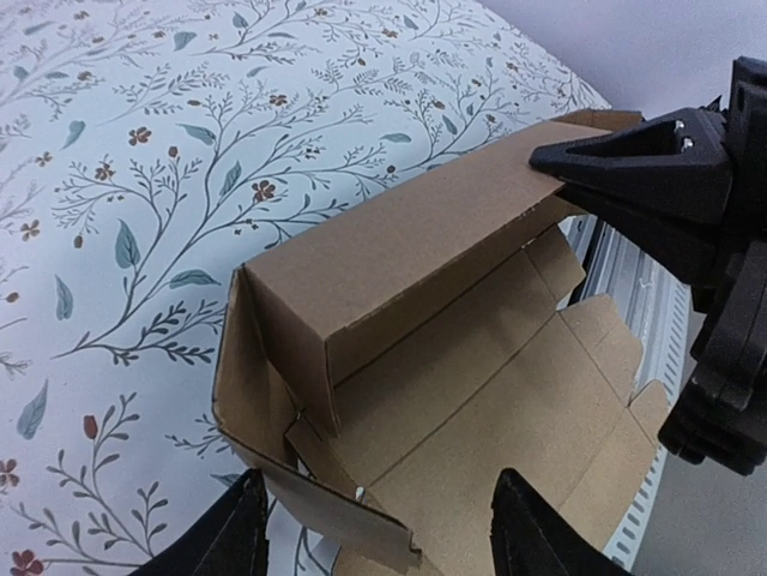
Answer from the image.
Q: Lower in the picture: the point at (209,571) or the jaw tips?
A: The point at (209,571) is lower in the picture.
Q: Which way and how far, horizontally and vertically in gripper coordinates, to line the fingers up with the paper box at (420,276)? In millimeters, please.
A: Go 10 millimeters to the right and 43 millimeters up.
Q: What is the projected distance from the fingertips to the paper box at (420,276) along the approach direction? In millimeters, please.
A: I'd say 36 millimeters.
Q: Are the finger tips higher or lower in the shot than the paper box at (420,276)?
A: In the shot, the finger tips appear lower than the paper box at (420,276).
